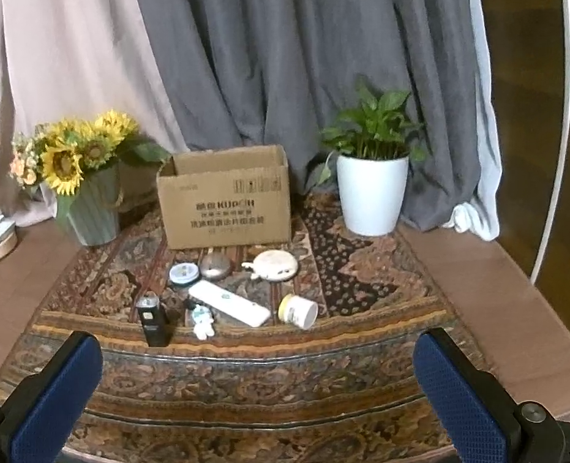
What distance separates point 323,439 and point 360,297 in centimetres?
24.6

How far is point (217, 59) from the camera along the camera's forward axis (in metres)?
0.707

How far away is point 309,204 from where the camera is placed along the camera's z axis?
0.843 meters

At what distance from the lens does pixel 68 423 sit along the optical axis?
76 mm

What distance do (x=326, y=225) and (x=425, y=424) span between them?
18.74 inches

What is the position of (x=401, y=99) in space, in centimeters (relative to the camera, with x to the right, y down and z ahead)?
(22.0, -24.3, 65.1)

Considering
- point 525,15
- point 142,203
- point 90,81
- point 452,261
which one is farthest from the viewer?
point 142,203

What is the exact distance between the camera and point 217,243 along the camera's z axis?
27.30 inches

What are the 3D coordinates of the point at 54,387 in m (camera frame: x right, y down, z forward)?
(-0.054, 0.038, 0.072)

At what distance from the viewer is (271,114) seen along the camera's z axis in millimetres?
739

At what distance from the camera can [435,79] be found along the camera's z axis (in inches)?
22.95

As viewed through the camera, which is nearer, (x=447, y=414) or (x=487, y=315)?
(x=447, y=414)

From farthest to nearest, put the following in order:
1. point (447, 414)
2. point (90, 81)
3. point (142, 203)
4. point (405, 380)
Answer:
point (142, 203)
point (90, 81)
point (405, 380)
point (447, 414)

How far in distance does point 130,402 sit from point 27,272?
448 mm

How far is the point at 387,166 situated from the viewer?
634mm

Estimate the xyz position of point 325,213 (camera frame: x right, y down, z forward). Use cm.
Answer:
(8.6, -3.8, 80.5)

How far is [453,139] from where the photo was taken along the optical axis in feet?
2.067

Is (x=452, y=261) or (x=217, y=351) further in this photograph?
(x=452, y=261)

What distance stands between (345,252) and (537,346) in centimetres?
36.5

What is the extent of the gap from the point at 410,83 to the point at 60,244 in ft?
2.667

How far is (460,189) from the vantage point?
2.204ft

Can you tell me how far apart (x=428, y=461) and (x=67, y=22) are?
3.255ft

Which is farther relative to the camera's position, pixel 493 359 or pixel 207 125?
pixel 207 125
